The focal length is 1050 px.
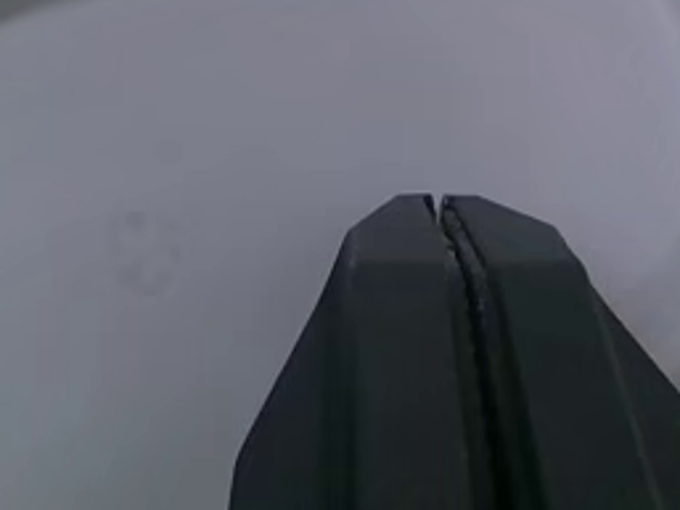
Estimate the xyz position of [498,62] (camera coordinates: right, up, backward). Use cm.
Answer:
(1.7, 2.0, -10.7)

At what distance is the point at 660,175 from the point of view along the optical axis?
111mm

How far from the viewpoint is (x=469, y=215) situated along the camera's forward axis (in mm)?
85

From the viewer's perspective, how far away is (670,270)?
0.108 metres

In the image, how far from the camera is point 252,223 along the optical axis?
9.8 cm

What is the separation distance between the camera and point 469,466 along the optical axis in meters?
0.064

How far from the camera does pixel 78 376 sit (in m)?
0.092

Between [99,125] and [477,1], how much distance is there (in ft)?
0.136

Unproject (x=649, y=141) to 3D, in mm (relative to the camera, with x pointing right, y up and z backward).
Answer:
(33, 12, -111)

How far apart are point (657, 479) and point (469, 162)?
0.048 metres

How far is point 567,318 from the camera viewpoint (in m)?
0.072

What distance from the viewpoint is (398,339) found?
70 millimetres

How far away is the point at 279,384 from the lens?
7.2cm

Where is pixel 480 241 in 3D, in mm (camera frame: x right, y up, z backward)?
(11, 1, -80)

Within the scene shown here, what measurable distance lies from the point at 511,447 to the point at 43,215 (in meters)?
0.048
